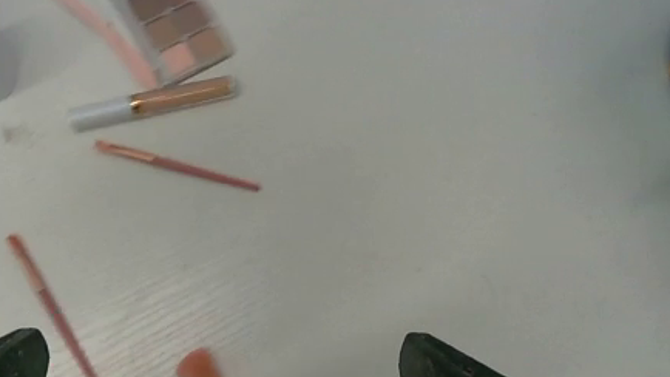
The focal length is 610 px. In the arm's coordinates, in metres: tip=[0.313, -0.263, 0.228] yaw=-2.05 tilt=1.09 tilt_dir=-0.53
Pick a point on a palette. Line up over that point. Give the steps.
Palette: pixel (170, 20)
Spot straight below the gripper: (206, 374)
Offset right in the picture ≈ -0.027 m
Offset up in the picture ≈ 0.221 m
Picture right, in the arm's axes = (cos(yaw), sin(yaw)) = (cos(-2.05), sin(-2.05)) = (-0.461, -0.887)
Picture up, in the arm's axes = (-sin(yaw), cos(yaw)) = (0.887, -0.461)
Move = offset right · picture right + offset up · picture up = -0.027 · (-0.461, -0.887) + 0.221 · (0.887, -0.461) = (0.208, -0.078) m
Target = tip + move = (0.313, -0.263) + (0.208, -0.078) = (0.521, -0.341) m
Length of the move = √(0.208² + (-0.078)²) = 0.222 m
Lined up already (within 0.02 m)? 0.222 ≥ 0.02, so no
